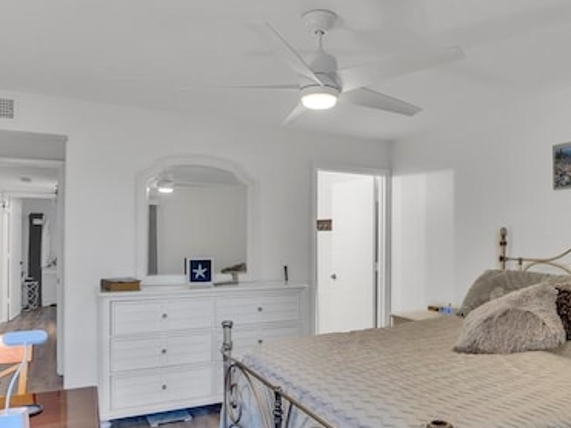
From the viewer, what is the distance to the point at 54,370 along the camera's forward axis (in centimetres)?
476

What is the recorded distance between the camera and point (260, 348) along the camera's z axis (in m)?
2.35

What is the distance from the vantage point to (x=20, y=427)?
1.26 metres

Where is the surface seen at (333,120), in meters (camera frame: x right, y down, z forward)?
(0.42, -0.80, 4.06)

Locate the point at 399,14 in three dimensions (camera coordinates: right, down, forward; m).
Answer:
(0.52, -0.90, 2.15)

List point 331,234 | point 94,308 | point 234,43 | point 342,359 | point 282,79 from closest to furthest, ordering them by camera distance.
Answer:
point 342,359, point 234,43, point 282,79, point 94,308, point 331,234

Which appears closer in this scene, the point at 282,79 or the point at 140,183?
the point at 282,79

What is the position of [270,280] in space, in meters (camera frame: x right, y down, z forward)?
(-0.13, 0.61, 4.22)

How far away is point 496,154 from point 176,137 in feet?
8.44

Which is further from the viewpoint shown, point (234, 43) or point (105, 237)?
point (105, 237)

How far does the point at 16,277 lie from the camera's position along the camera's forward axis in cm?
817

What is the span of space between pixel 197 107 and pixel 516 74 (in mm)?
2287

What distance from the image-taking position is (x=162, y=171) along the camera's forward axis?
3878 millimetres

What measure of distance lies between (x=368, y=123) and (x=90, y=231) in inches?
96.9

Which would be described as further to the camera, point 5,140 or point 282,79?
point 5,140

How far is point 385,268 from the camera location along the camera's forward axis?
4.78 metres

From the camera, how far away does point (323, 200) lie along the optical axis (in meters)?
5.87

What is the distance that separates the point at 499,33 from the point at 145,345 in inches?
118

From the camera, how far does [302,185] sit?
4431mm

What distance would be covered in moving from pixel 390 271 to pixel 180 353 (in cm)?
232

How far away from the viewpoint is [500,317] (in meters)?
2.29

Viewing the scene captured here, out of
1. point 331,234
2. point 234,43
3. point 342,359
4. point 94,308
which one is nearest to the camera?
point 342,359

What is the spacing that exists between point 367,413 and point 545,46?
2.16 meters
